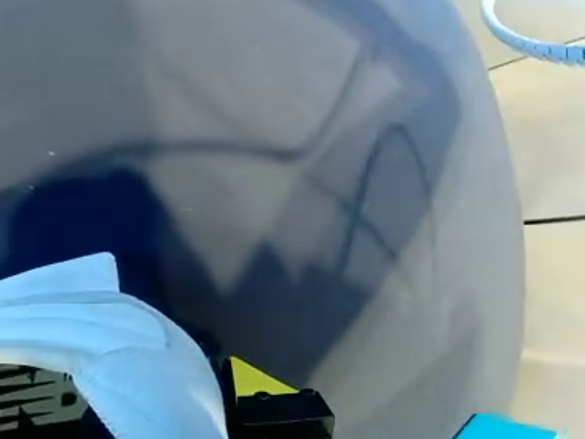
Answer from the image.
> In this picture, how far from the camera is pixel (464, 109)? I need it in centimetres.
38.2 cm
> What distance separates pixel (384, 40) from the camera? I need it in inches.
11.6 in
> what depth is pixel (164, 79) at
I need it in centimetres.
16.4 cm
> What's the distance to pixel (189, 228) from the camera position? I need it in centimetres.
16.4 cm
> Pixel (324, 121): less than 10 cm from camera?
No
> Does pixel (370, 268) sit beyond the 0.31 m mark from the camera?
No
